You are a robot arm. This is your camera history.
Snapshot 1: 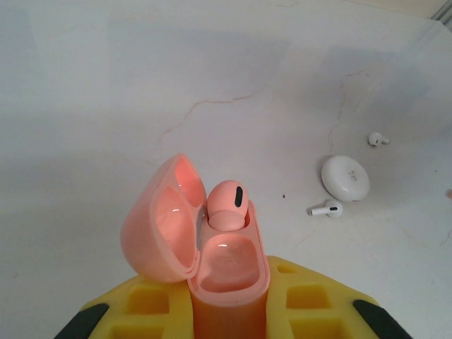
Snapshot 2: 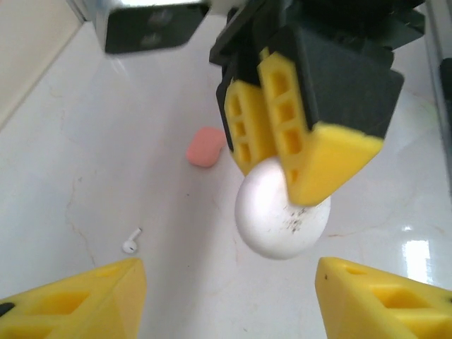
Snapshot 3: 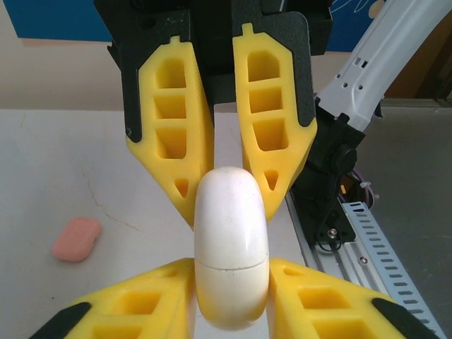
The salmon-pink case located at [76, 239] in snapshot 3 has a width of 4.5 centimeters.
